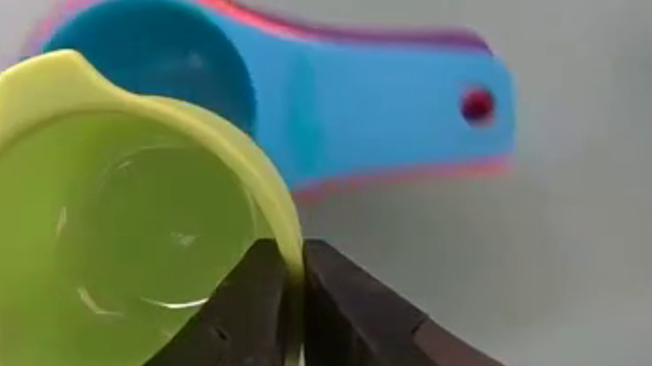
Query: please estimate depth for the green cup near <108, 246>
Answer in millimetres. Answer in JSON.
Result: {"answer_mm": 122}
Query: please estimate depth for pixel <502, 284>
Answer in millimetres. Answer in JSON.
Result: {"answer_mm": 216}
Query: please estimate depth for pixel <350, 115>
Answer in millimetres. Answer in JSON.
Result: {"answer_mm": 156}
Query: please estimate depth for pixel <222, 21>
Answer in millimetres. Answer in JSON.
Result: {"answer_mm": 152}
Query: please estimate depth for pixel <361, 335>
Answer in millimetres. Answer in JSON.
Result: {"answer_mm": 71}
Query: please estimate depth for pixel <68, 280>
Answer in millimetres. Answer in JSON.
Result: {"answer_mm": 119}
